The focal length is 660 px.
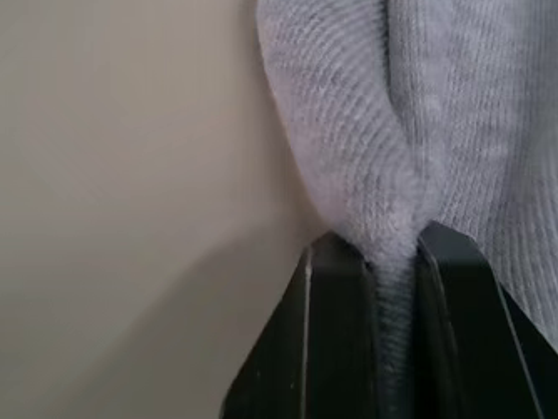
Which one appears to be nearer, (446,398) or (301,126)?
(446,398)

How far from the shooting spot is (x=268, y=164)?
0.106 m

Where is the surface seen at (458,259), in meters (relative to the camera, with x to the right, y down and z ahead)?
(0.021, 0.006, 0.075)

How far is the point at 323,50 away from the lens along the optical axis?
0.308 feet

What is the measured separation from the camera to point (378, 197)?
82 millimetres

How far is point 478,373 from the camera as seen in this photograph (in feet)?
0.210

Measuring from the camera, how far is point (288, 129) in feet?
0.314

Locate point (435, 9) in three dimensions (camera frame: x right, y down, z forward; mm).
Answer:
(25, -32, 101)

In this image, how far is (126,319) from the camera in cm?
9.9

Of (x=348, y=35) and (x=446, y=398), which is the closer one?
(x=446, y=398)

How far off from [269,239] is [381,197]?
27 millimetres

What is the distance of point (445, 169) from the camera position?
3.70 inches

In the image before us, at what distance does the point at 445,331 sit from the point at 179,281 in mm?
46

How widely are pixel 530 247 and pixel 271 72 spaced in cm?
4.6

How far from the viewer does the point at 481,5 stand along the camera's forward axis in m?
0.106

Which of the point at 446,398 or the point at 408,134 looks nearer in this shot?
the point at 446,398

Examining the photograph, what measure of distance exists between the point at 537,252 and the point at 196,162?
0.053 meters

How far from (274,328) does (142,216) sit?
0.039 m

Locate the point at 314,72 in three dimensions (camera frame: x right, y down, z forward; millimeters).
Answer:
(5, -20, 93)

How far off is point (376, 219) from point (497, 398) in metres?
0.026

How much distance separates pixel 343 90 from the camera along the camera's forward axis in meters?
0.091
